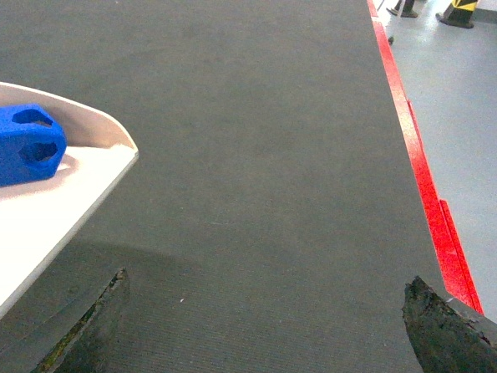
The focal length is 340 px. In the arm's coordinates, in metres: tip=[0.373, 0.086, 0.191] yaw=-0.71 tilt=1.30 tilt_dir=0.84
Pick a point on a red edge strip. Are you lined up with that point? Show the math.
Red edge strip: at (455, 272)
Spot straight below the gripper: below the image
Gap right in the image ≈ 0.266 m
Gap up in the image ≈ 0.167 m
Image right, in the arm's axes = (cos(yaw), sin(yaw)) = (cos(-0.71), sin(-0.71)) = (0.758, -0.652)
Image up, in the arm's axes = (-sin(yaw), cos(yaw)) = (0.652, 0.758)
Move = gap right × image right + gap up × image up = 0.266 × (0.758, -0.652) + 0.167 × (0.652, 0.758) = (0.311, -0.047) m
New position = tip + move = (0.373, 0.086) + (0.311, -0.047) = (0.684, 0.039) m
Distance to move = √(0.311² + (-0.047)²) = 0.315 m
Lined up (within 0.02 m)? 0.315 ≥ 0.02, so no
